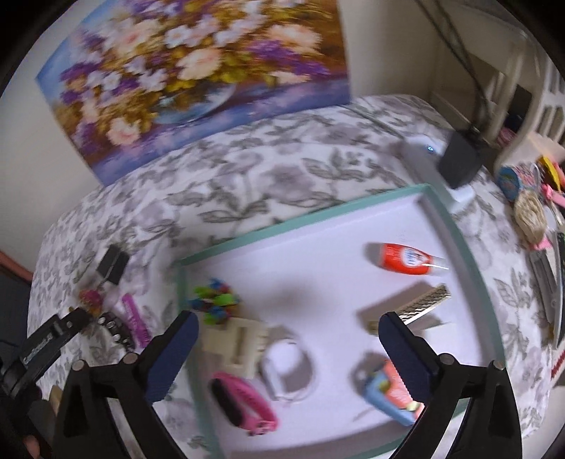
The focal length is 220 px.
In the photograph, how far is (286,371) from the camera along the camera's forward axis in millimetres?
174

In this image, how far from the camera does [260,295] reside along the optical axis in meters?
0.209

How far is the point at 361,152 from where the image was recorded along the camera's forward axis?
10.33 inches

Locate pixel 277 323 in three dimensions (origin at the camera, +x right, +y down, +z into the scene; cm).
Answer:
(-0.9, 7.0, 19.5)

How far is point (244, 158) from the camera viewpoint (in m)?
0.298

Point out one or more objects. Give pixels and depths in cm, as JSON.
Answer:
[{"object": "tray", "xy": [304, 221], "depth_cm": 21.0}]

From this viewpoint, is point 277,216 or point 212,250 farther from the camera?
point 277,216

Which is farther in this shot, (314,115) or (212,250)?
(314,115)

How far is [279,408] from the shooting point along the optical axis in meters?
0.159

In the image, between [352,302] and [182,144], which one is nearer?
[352,302]

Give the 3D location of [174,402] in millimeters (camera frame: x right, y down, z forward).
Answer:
(-125, 172, 174)

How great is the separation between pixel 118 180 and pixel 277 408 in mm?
530

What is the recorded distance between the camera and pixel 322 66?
26.5cm

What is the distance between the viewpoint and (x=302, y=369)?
0.568ft

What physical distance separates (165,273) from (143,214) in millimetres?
112

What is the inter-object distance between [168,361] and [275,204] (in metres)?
0.210

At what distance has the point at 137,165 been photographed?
0.366 metres

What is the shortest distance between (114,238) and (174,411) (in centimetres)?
27.7
